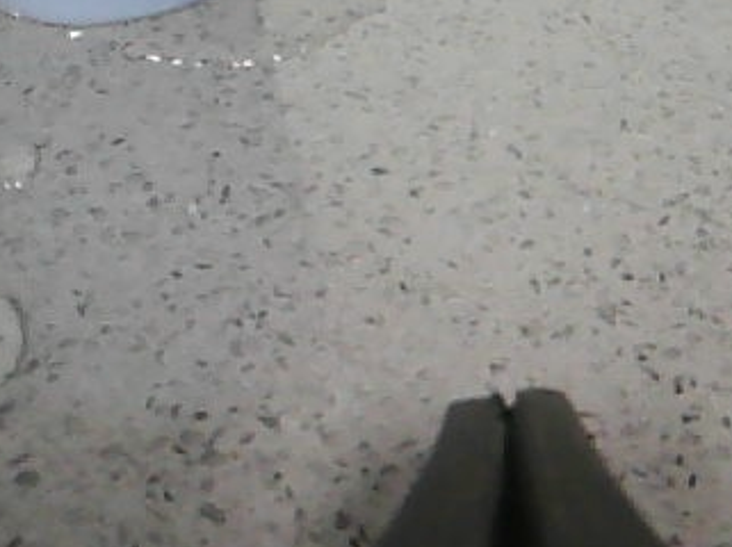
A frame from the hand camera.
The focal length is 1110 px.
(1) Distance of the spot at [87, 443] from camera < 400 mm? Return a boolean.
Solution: True
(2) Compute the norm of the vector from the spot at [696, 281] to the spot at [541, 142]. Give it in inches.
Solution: 1.7 in
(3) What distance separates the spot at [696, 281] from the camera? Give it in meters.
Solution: 0.172 m
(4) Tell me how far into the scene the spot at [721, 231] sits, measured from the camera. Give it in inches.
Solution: 7.1 in
